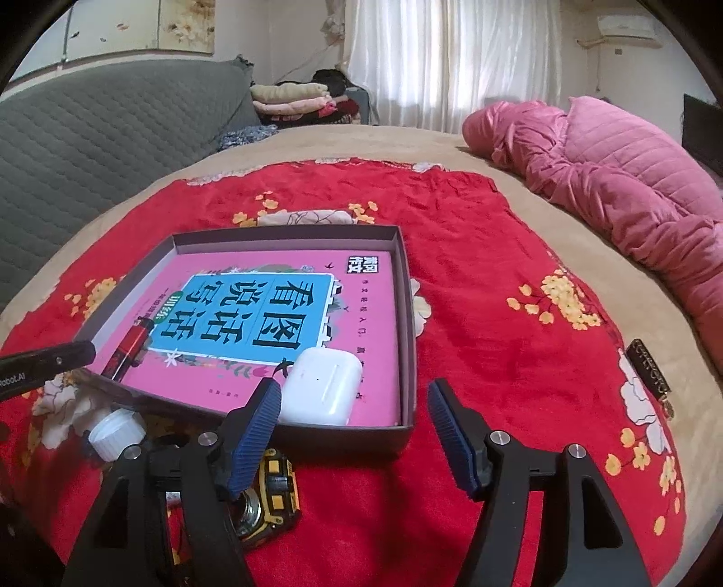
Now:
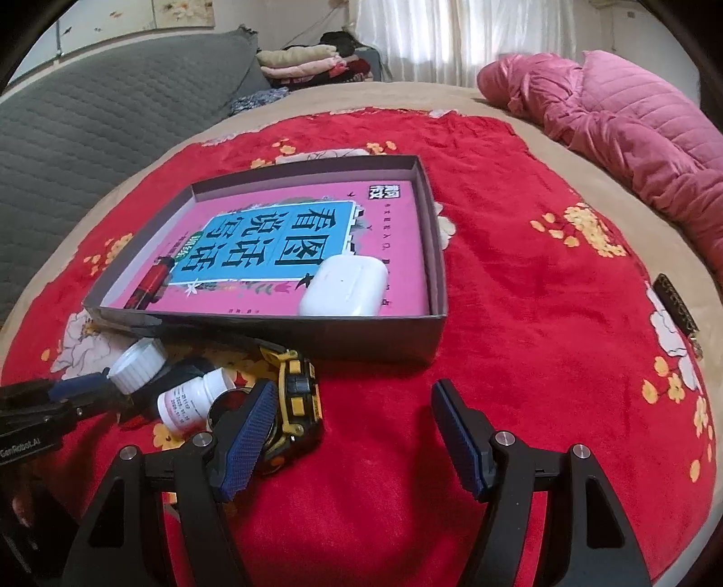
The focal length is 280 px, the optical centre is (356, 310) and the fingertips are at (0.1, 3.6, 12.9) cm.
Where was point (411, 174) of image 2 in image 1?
[391, 246]
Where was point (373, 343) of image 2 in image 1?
[346, 443]
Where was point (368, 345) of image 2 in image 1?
[341, 444]
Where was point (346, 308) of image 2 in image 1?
[321, 410]
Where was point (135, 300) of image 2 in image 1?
[115, 362]
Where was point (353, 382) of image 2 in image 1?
[328, 471]
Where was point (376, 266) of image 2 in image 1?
[351, 364]
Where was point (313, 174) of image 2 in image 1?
[294, 240]
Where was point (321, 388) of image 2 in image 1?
[299, 477]
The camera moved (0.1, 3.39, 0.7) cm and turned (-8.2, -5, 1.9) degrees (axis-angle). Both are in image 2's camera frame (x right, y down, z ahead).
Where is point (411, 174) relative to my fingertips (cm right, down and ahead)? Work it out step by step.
In image 1: (391, 246)
Lens distortion: too large to triangulate
Estimated depth ≈ 27.4 cm
Right of the camera ≈ 6.0 cm
Down from the camera ≈ -14.7 cm
From the fingertips = (right, down, depth) - fingertips = (6.0, -14.7, 27.4) - (0.1, 3.6, 12.9) = (5.9, -18.3, 14.5) cm
Would the fingertips close on that exact spot? no
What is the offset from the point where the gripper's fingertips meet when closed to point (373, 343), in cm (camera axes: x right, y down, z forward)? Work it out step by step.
In image 1: (346, 443)
Lens distortion: too large to triangulate
Estimated depth ≈ 13.6 cm
Right of the camera = (x - centre x) · depth / focal length = (373 - 356) · 13.6 / 280 = 0.8 cm
Down from the camera = (y - centre y) · depth / focal length = (343 - 310) · 13.6 / 280 = 1.6 cm
From the fingertips = (right, down, depth) - fingertips = (0.8, 1.6, 13.6) - (0.1, 3.6, 12.9) = (0.7, -2.0, 0.7) cm
Would the fingertips close on that exact spot? maybe
